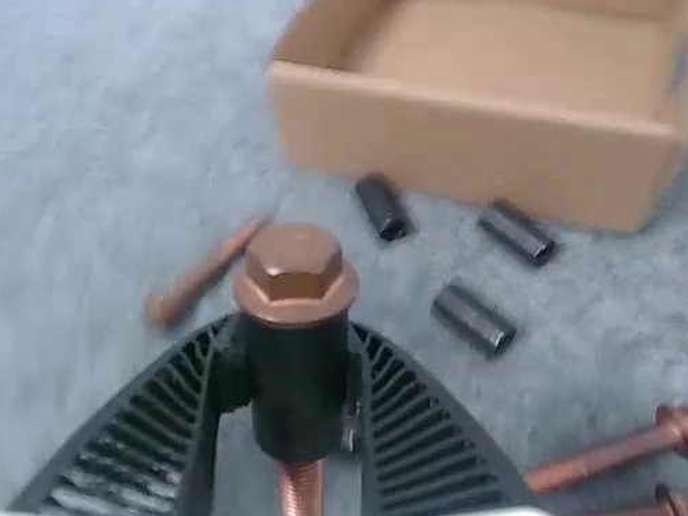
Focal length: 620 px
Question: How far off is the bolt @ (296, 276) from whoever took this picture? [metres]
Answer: 0.102

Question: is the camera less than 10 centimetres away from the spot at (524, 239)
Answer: nope

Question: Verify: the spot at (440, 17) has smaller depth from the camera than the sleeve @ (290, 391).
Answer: nope

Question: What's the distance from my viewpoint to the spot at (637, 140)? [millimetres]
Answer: 257

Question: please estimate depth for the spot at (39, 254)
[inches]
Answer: 13.6

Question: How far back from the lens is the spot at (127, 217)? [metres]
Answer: 0.355

